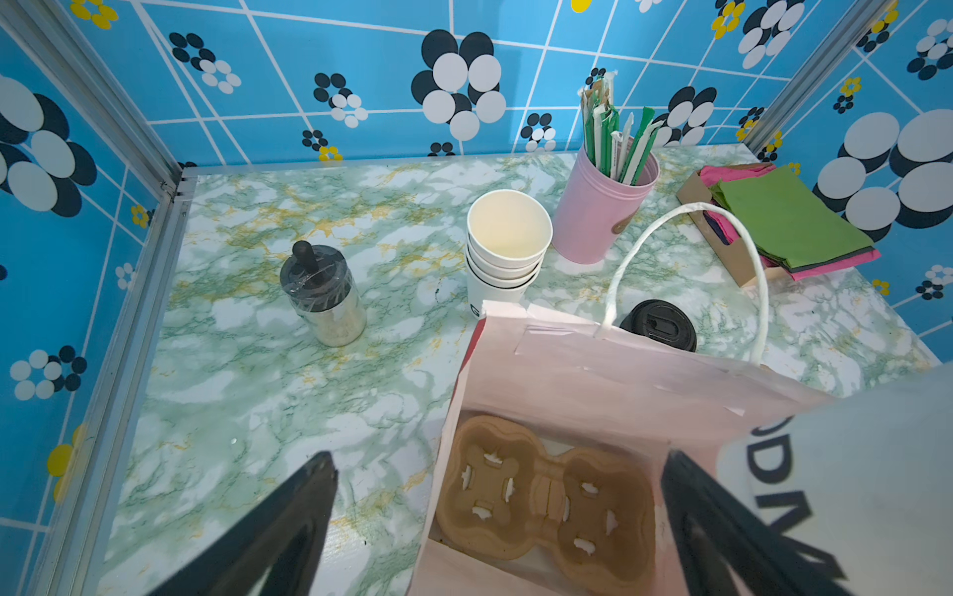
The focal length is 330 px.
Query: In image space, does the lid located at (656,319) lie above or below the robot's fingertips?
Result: above
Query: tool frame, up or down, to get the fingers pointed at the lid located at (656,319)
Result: down
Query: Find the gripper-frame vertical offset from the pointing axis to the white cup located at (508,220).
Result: down 2.9 cm
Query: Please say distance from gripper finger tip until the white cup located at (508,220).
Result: approx. 30.6 cm
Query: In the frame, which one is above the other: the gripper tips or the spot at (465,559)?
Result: the gripper tips
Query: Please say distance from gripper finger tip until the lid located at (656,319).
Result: approx. 40.4 cm
